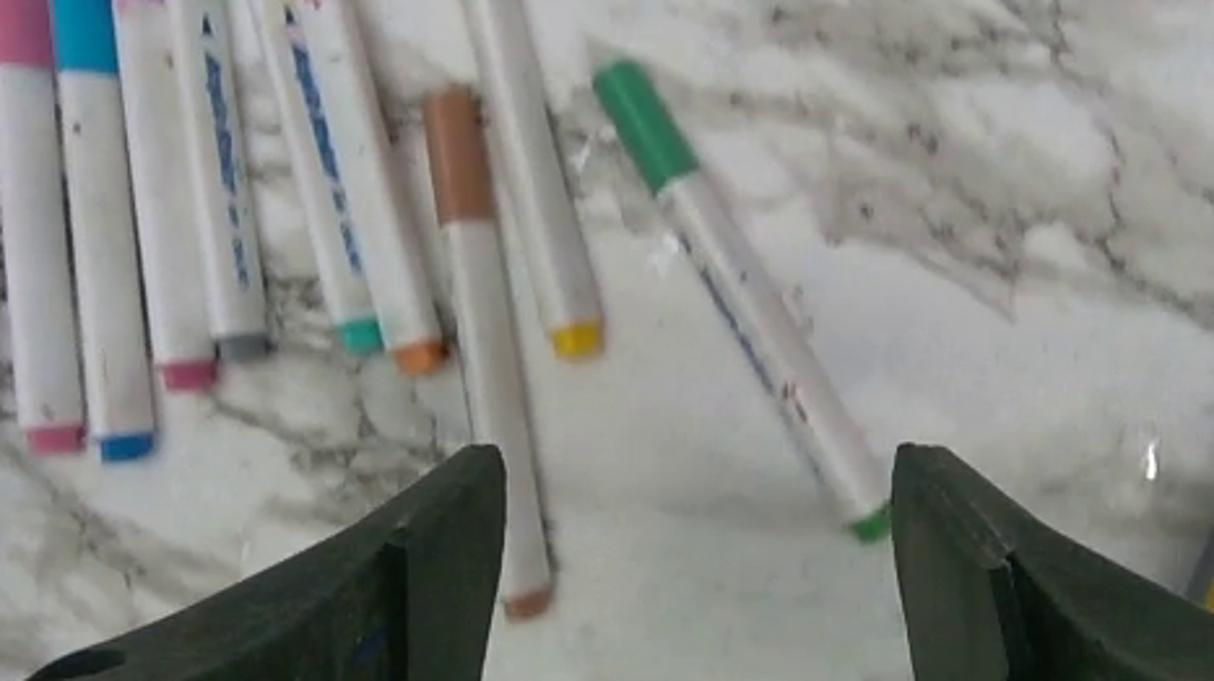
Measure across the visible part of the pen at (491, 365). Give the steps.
Physical size ≈ 12.3 cm
Edge pixels: (447, 92), (532, 618)
Apparent size = √((532 - 447)² + (618 - 92)²) = 533 px
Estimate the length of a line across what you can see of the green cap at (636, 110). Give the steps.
Physical size ≈ 3.0 cm
Edge pixels: (610, 65), (675, 178)
Apparent size = √((675 - 610)² + (178 - 65)²) = 130 px
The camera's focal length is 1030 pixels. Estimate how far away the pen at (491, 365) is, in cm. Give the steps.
Distance from the camera = focal length · physical size / apparent size = 1030 · 12.3 / 533 = 23.8 cm
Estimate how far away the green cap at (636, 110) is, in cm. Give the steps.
Distance from the camera = focal length · physical size / apparent size = 1030 · 3.0 / 130 = 23.8 cm
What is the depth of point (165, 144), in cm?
23.7
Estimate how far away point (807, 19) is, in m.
0.237
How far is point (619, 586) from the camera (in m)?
0.242
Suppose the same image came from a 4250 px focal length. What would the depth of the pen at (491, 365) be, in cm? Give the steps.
Distance from the camera = focal length · physical size / apparent size = 4250 · 12.3 / 533 = 98.1 cm
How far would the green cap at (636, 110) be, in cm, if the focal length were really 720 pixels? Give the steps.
Distance from the camera = focal length · physical size / apparent size = 720 · 3.0 / 130 = 16.6 cm
